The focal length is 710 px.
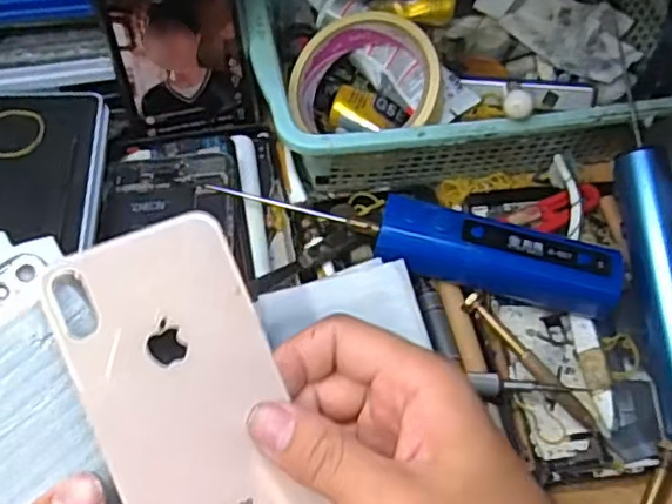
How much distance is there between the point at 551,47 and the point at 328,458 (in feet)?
1.128

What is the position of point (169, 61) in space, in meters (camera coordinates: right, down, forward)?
(-0.094, -0.108, 0.408)

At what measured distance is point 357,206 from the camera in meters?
0.434

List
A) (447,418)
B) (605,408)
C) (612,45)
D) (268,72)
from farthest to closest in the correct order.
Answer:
(612,45), (268,72), (605,408), (447,418)

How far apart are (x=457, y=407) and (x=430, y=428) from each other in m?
0.012

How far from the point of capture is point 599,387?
0.370 metres

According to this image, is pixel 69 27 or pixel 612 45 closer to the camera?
pixel 69 27

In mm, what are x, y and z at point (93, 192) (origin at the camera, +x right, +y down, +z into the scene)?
(-130, -32, 385)

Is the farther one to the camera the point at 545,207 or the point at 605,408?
the point at 545,207

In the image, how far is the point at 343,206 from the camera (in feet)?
1.427

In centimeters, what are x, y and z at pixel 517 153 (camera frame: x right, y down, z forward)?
(11.2, -6.1, 43.5)

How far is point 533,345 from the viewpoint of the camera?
39.5cm

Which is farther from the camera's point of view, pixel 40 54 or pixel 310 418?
pixel 40 54

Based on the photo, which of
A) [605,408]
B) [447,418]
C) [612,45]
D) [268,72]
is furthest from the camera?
[612,45]

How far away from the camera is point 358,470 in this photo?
23.9 centimetres

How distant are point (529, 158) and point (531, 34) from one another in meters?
0.096

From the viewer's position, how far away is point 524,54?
485mm

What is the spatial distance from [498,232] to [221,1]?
0.649 ft

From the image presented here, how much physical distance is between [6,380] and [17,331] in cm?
1.7

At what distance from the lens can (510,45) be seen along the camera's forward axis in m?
0.491

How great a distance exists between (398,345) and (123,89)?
0.814 ft

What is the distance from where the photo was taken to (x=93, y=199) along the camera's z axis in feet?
1.253

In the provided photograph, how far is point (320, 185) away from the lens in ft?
1.448
